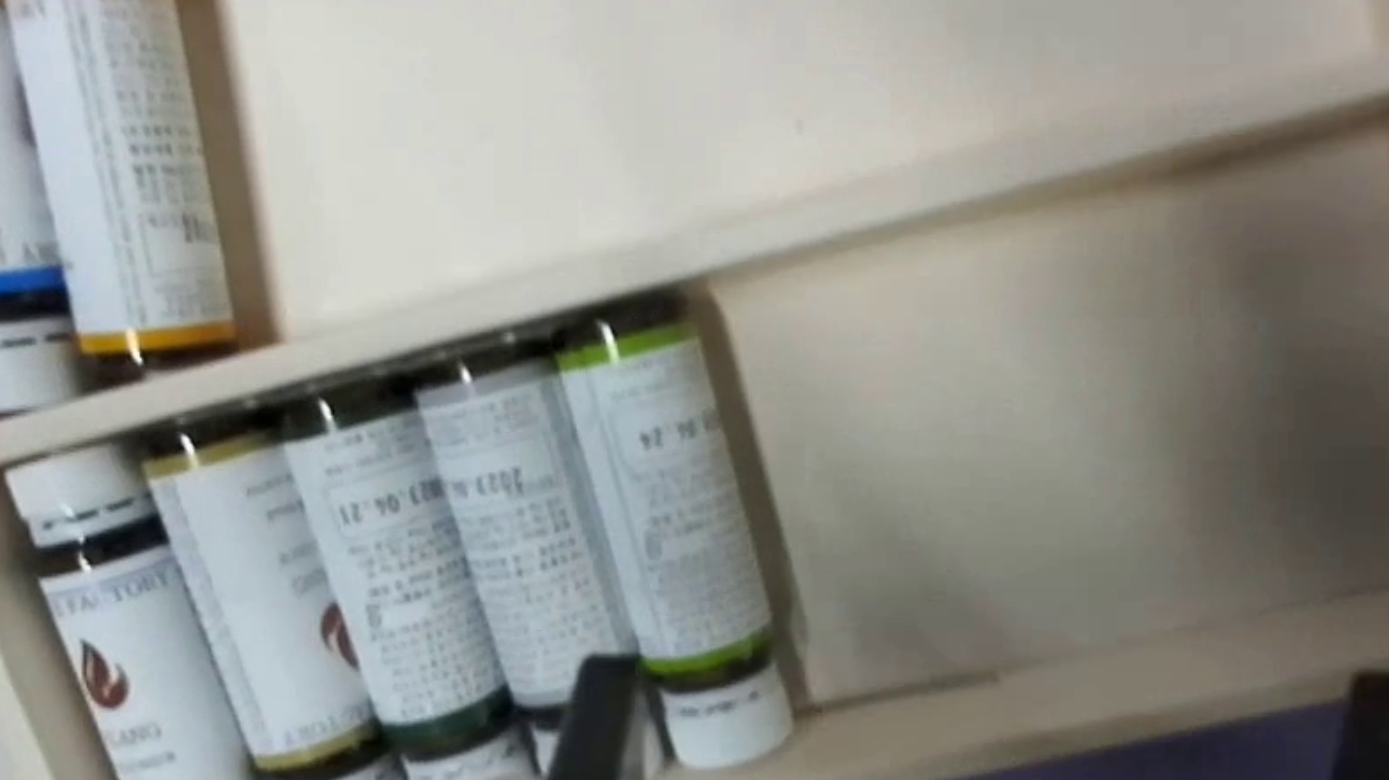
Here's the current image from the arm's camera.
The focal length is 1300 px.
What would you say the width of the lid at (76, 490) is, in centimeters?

1.4 cm

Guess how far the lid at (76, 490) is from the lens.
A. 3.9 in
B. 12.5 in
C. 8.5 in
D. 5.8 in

C. 8.5 in

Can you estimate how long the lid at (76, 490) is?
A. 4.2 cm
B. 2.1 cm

B. 2.1 cm

